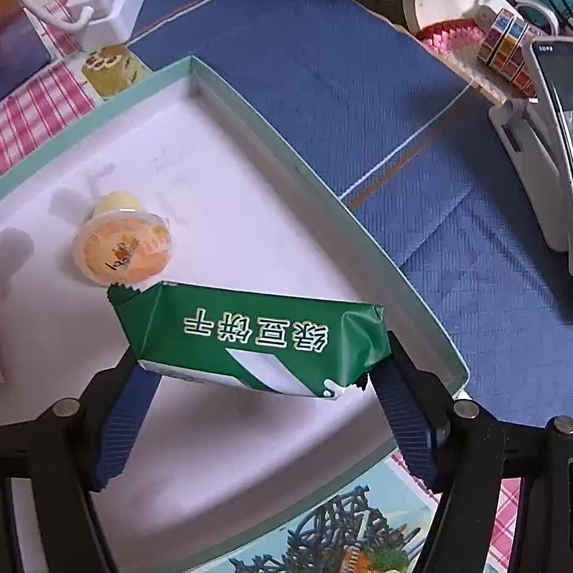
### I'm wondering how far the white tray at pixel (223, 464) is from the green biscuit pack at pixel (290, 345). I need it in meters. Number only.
0.094

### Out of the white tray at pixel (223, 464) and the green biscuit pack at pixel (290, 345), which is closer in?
green biscuit pack

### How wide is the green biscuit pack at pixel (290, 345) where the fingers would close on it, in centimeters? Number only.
2.5

